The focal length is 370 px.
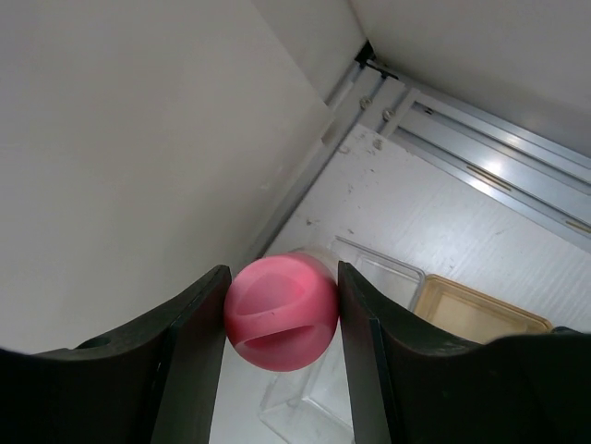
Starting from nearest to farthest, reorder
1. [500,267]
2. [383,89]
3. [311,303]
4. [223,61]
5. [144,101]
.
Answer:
[311,303] → [144,101] → [223,61] → [500,267] → [383,89]

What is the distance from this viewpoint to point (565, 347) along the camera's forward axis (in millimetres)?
32

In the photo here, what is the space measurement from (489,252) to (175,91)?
10.56 inches

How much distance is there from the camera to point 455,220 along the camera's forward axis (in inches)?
12.45

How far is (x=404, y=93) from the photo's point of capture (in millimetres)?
365

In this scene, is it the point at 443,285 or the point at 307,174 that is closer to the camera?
the point at 443,285

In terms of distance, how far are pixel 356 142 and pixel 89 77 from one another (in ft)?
0.820

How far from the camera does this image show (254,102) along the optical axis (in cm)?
27.8

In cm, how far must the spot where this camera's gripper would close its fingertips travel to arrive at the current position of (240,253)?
25.4

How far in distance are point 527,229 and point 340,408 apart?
221mm

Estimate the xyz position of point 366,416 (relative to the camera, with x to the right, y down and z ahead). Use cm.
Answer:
(1.6, 4.6, 8.7)

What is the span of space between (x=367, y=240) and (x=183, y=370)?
0.913 feet

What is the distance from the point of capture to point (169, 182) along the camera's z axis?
262mm

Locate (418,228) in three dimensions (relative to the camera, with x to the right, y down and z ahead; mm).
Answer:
(109, 4, 328)

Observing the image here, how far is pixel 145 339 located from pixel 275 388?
31.4 cm

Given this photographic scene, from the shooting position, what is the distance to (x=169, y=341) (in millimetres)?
78

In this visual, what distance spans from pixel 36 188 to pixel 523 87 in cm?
31.3

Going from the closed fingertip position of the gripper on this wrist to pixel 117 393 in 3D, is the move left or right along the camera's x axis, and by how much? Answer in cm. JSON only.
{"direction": "left", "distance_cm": 2.2}

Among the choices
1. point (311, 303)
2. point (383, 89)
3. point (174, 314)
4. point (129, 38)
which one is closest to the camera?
point (174, 314)

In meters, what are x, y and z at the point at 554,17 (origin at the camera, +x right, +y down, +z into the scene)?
(0.129, -0.104, 0.182)

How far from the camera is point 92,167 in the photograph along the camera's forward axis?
0.211 m

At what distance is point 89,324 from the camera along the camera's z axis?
0.934 feet

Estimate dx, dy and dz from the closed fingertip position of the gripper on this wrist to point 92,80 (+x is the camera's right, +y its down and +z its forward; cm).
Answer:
(-9.9, -9.2, 3.5)

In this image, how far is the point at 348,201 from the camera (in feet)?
1.187

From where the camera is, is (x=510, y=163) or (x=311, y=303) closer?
(x=311, y=303)

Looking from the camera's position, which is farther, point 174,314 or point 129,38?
point 129,38

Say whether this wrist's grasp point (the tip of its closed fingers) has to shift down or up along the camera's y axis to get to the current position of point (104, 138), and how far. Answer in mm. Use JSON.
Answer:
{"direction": "up", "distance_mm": 68}
